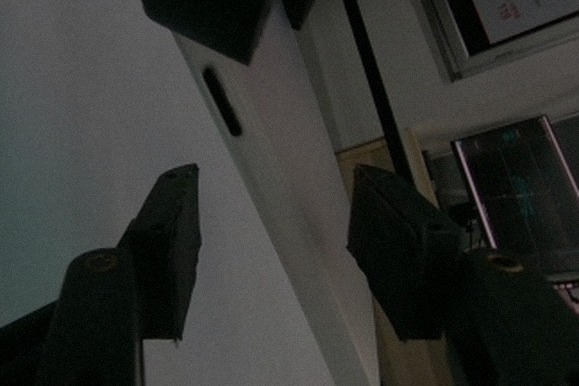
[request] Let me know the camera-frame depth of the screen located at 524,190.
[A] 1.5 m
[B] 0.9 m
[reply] [A]
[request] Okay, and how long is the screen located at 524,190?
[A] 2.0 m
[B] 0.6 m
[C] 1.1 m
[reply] [B]
